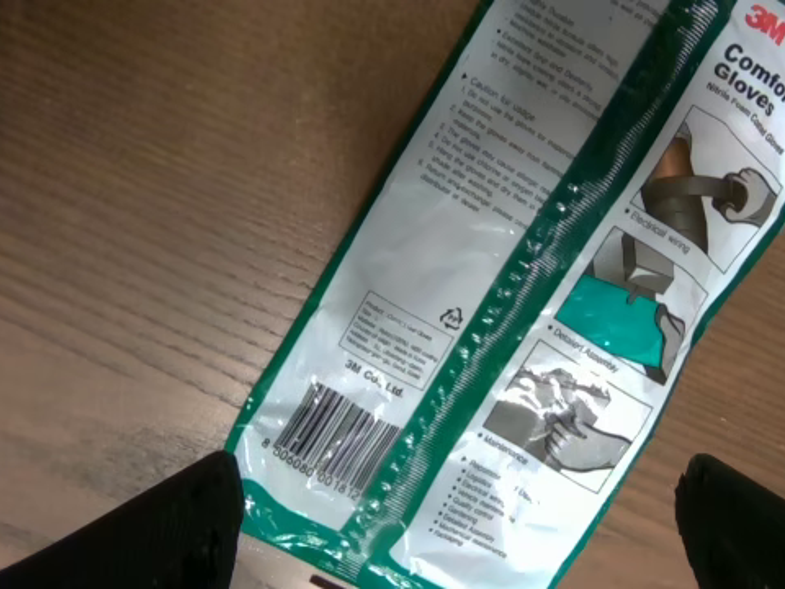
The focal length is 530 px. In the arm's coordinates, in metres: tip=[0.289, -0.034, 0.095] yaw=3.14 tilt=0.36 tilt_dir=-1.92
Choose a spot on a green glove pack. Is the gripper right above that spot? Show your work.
Green glove pack: pixel (633, 123)
Spot straight below the gripper: (421, 358)
Offset right in the image ≈ 0.072 m
Offset up in the image ≈ 0.081 m
Image right, in the arm's axes = (cos(yaw), sin(yaw)) = (cos(3.14), sin(3.14)) = (-1.000, 0.002)
Image up, in the arm's axes = (-sin(yaw), cos(yaw)) = (-0.002, -1.000)
Move = offset right · image right + offset up · image up = 0.072 · (-1.000, 0.002) + 0.081 · (-0.002, -1.000) = (-0.072, -0.081) m
Goal = tip + move = (0.289, -0.034) + (-0.072, -0.081) = (0.217, -0.115) m
Distance to move = √((-0.072)² + (-0.081)²) = 0.108 m
Lined up (within 0.02 m)? 0.108 ≥ 0.02, so no
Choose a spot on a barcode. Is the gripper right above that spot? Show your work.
Barcode: pixel (334, 442)
Spot straight below the gripper: (421, 358)
Offset right in the image ≈ -0.031 m
Offset up in the image ≈ -0.031 m
Image right, in the arm's axes = (cos(yaw), sin(yaw)) = (cos(3.14), sin(3.14)) = (-1.000, 0.002)
Image up, in the arm's axes = (-sin(yaw), cos(yaw)) = (-0.002, -1.000)
Move = offset right · image right + offset up · image up = -0.031 · (-1.000, 0.002) + (-0.031) · (-0.002, -1.000) = (0.031, 0.031) m
Goal = tip + move = (0.289, -0.034) + (0.031, 0.031) = (0.320, -0.003) m
Distance to move = √(0.031² + 0.031²) = 0.044 m
Lined up (within 0.02 m)? 0.044 ≥ 0.02, so no
